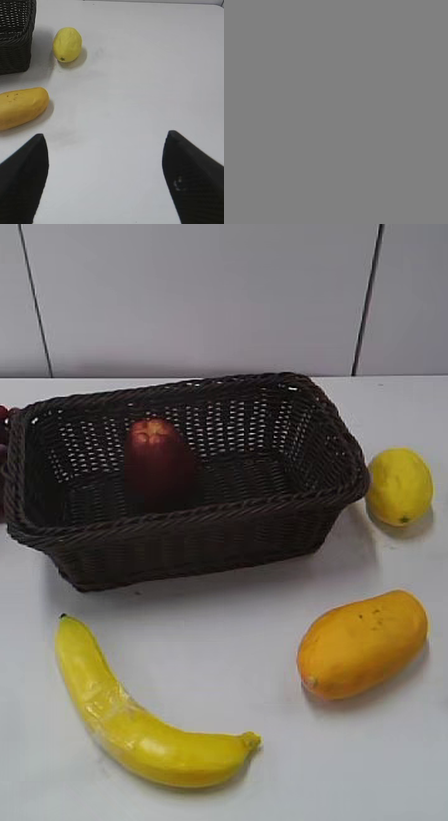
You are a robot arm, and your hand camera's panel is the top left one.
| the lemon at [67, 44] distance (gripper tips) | 38.0 cm |
